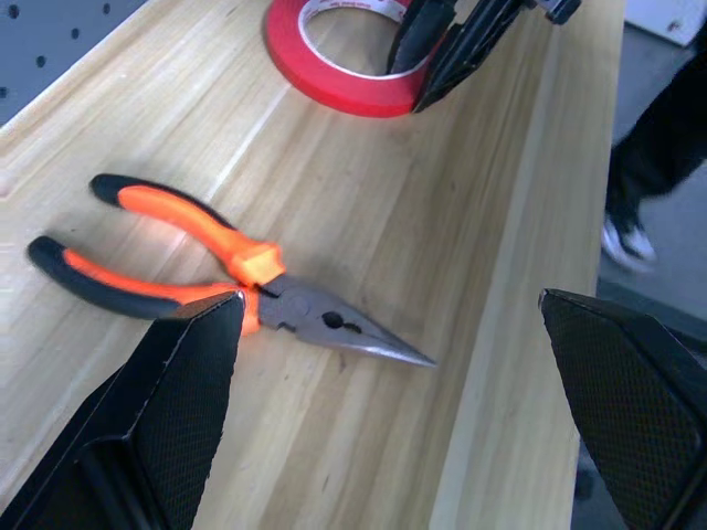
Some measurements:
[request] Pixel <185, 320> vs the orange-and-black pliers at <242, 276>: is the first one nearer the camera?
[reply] yes
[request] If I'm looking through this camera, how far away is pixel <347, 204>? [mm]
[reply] 210 millimetres
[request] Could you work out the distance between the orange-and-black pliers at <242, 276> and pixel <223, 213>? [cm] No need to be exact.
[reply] 4 centimetres
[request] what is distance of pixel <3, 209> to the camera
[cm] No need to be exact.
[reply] 18 centimetres
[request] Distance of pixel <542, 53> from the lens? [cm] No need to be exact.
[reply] 30 centimetres
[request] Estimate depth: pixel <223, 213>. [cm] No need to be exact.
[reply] 20 centimetres
